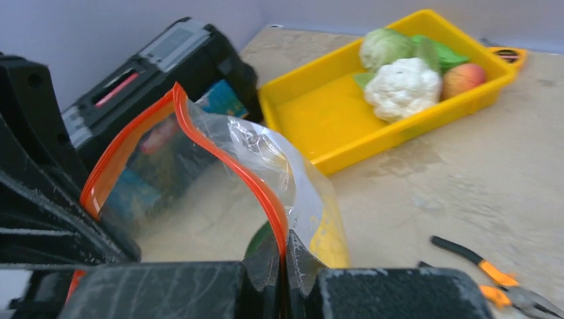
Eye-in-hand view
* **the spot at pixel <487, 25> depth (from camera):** 522 mm
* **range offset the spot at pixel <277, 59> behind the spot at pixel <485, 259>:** 408 mm
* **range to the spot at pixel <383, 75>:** 462 mm
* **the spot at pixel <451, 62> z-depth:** 489 mm
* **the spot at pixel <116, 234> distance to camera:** 158 mm
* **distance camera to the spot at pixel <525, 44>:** 507 mm
